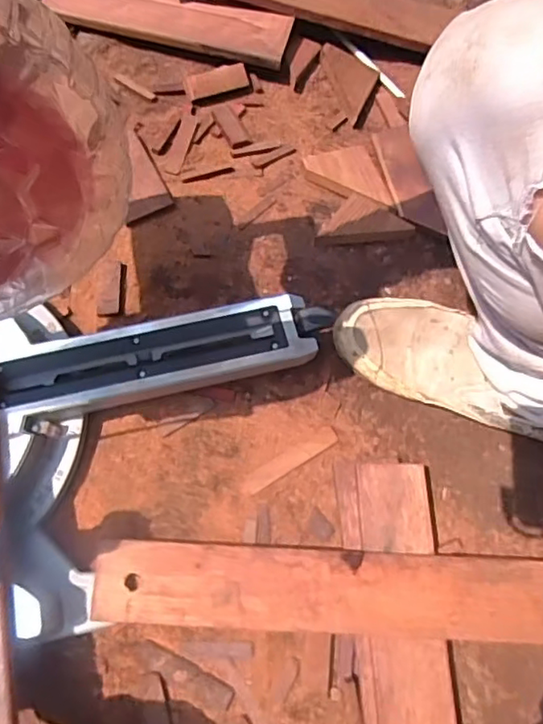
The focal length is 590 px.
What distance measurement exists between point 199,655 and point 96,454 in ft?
0.667

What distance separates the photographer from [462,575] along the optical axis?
0.574m

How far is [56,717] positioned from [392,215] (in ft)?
1.977

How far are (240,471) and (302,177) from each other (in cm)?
36.9

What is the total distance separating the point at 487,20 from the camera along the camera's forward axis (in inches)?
11.24

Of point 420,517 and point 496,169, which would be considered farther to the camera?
point 420,517

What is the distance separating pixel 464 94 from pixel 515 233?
85 mm

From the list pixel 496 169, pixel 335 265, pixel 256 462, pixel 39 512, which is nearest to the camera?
pixel 496 169

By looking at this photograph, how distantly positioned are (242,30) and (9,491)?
62.2 cm

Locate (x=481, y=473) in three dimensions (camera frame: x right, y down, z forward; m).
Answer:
(0.206, 0.105, 0.638)

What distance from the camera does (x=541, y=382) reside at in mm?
542

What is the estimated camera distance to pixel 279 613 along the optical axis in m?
0.550

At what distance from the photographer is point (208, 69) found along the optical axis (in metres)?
0.751

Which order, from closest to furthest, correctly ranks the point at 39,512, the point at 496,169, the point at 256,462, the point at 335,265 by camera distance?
1. the point at 496,169
2. the point at 39,512
3. the point at 256,462
4. the point at 335,265

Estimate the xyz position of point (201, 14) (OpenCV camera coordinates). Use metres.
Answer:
(-0.094, -0.465, 0.725)

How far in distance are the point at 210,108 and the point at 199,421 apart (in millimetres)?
404

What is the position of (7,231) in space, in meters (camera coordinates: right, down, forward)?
(-0.127, -0.063, 0.266)

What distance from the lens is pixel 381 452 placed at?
0.638 meters

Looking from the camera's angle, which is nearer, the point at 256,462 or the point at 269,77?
the point at 256,462

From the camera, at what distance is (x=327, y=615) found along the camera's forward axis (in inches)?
21.81

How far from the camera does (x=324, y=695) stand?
0.579 m

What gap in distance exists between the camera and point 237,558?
555 mm

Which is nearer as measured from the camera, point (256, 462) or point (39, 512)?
point (39, 512)
